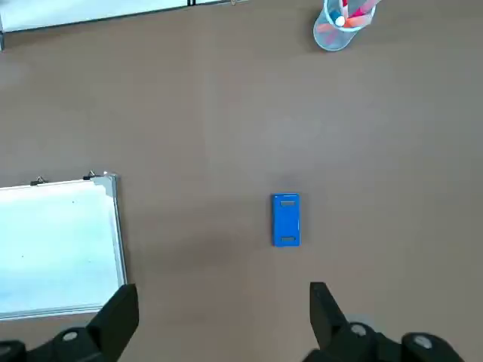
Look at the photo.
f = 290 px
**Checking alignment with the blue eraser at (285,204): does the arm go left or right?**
right

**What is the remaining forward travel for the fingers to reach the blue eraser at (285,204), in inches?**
17.0

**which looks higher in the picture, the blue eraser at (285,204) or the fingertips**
the blue eraser at (285,204)

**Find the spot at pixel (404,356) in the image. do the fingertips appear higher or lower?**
higher

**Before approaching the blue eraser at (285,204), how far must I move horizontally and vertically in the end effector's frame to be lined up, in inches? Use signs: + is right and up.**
(3.7, -1.5)

